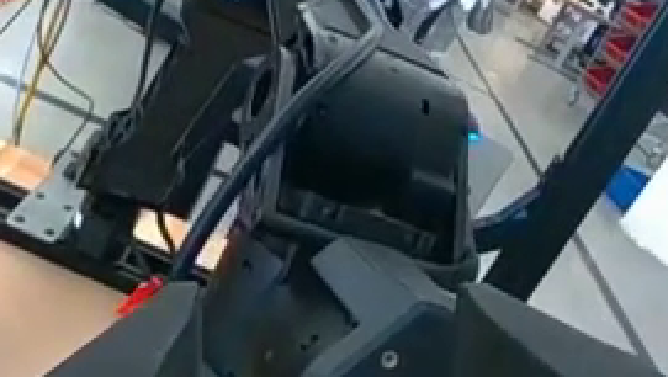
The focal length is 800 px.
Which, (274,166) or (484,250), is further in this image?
(484,250)

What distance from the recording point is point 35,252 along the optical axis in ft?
2.40

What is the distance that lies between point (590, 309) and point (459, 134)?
3.71m

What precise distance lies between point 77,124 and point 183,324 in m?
2.79

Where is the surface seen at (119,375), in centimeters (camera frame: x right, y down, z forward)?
(-2.0, 1.8, 7.4)

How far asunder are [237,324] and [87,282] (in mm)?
524

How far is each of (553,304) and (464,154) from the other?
3529 millimetres

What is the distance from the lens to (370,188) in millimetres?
273

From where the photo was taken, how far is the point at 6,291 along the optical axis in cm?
67.0

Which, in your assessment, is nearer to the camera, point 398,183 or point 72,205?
point 398,183

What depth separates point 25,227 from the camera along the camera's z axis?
0.73 metres

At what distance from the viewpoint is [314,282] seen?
9.44 inches

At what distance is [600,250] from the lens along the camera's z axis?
4.50 metres

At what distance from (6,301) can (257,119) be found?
0.47 m

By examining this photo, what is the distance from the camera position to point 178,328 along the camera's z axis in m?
0.09

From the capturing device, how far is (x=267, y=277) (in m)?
0.25

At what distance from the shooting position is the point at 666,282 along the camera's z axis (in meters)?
4.56

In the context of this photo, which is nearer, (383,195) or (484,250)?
(383,195)

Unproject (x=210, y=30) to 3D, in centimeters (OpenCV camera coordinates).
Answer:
(-8.4, -10.6, 52.9)

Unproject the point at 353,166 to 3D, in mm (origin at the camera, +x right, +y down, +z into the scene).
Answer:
(6, -7, 269)
